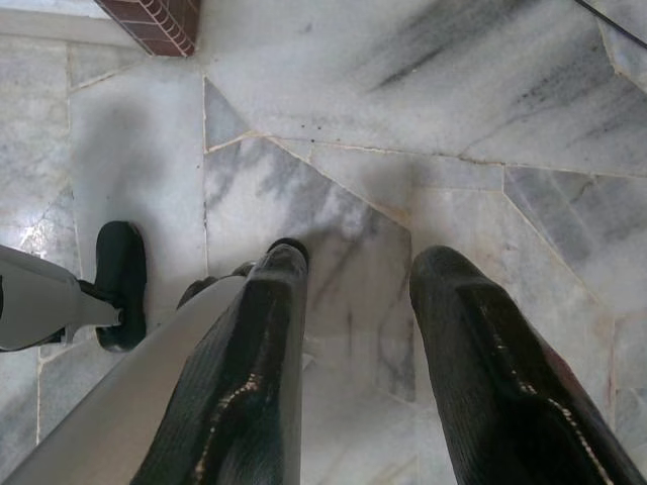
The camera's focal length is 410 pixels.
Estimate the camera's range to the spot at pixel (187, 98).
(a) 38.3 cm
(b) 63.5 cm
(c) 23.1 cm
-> b
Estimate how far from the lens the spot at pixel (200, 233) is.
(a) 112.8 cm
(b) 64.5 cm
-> b
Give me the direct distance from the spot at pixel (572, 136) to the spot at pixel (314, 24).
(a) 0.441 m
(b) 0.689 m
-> a
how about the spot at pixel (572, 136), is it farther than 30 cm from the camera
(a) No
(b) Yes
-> b
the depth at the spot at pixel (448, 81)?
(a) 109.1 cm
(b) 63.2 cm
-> b
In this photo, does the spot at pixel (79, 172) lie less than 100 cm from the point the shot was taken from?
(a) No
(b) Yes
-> b
